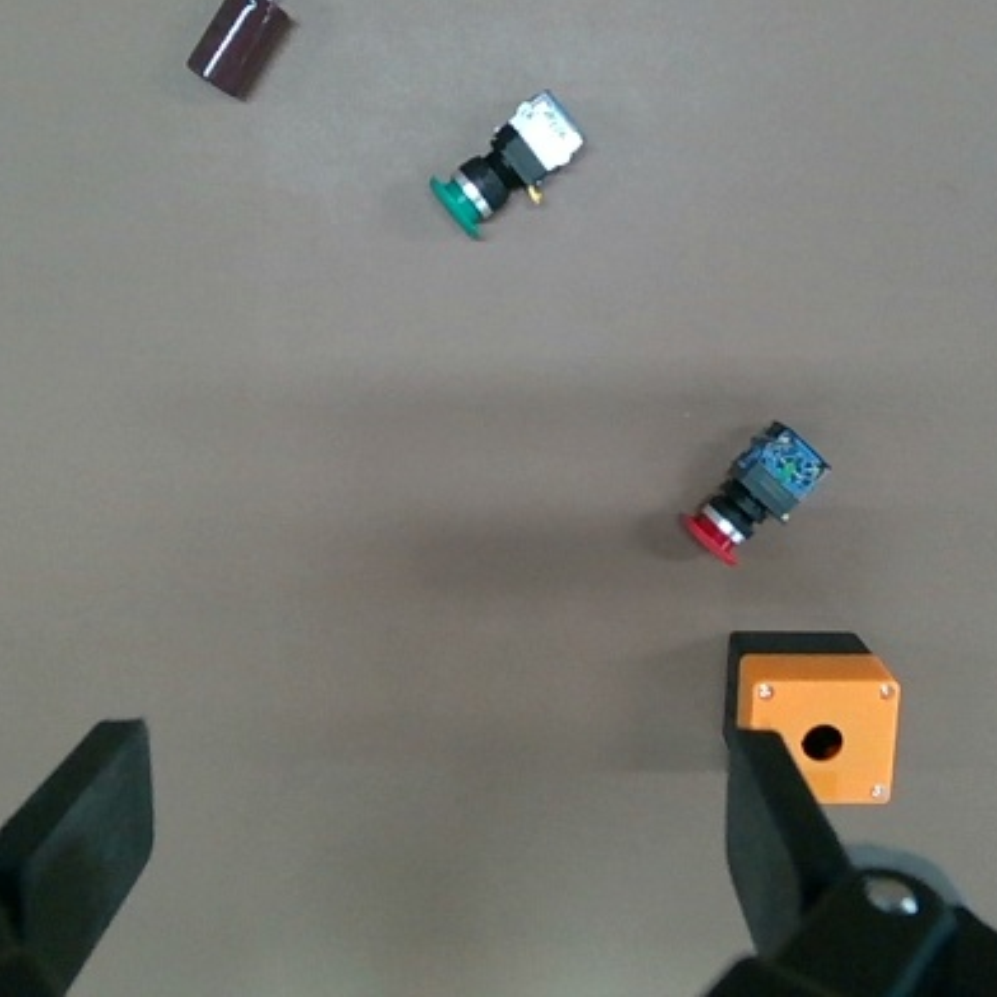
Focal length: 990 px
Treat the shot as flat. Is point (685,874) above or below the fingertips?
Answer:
below
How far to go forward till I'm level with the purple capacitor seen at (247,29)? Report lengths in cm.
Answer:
35.4 cm
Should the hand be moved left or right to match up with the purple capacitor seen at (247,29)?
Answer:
left
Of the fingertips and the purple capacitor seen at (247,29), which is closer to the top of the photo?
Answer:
the purple capacitor seen at (247,29)
